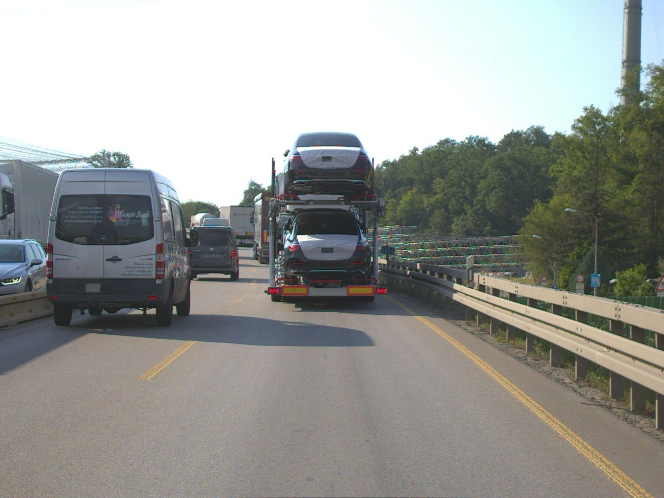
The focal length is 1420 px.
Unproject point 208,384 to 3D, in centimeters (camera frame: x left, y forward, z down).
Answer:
(124, 1431, 136)

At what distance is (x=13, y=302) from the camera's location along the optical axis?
915 inches

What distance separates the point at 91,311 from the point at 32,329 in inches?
54.8

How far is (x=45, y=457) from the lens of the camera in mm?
9849

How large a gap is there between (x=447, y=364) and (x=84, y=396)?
16.4 ft

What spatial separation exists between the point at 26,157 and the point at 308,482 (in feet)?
129

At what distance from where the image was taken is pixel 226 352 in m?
18.4

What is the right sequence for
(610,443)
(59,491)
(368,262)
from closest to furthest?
(59,491) → (610,443) → (368,262)

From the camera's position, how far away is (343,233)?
29583mm

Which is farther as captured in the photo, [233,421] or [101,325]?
[101,325]

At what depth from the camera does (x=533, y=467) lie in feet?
30.5

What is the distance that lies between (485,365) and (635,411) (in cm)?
443

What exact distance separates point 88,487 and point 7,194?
122 ft

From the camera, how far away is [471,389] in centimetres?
1420

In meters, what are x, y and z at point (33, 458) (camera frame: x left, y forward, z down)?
(2.04, 9.74, 1.42)

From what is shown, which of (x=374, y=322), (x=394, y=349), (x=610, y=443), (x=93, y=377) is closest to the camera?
(x=610, y=443)

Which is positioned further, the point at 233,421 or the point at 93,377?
the point at 93,377

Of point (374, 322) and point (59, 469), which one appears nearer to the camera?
point (59, 469)

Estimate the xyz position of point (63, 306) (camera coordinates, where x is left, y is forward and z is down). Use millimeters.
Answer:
(4377, 23201, 939)

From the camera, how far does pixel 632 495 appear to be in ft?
27.2

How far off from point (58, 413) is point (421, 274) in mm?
26914

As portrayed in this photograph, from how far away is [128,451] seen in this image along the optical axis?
396 inches

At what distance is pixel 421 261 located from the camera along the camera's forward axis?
4092 centimetres
